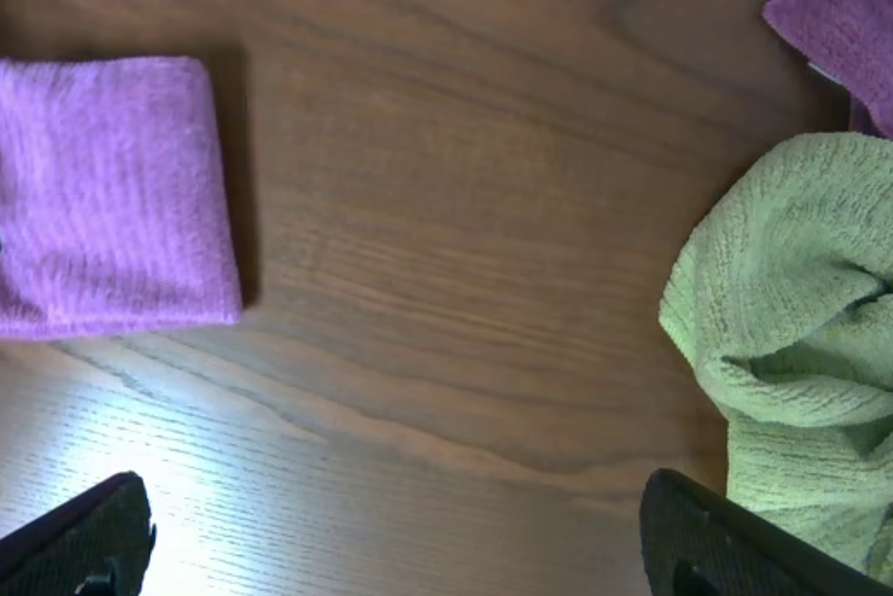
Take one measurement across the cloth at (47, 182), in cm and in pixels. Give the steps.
Actual span ≈ 13.2 cm
Edges: (36, 65), (62, 337)
Apparent span = √((62 - 36)² + (337 - 65)²) = 273 px
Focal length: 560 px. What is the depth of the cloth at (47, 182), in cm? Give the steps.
Depth = focal length × actual span / apparent span = 560 × 13.2 / 273 = 27.1 cm
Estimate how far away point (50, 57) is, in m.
0.286
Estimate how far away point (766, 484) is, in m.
0.279
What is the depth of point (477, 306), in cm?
30.1
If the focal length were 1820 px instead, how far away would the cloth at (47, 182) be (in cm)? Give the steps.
Depth = focal length × actual span / apparent span = 1820 × 13.2 / 273 = 88.0 cm
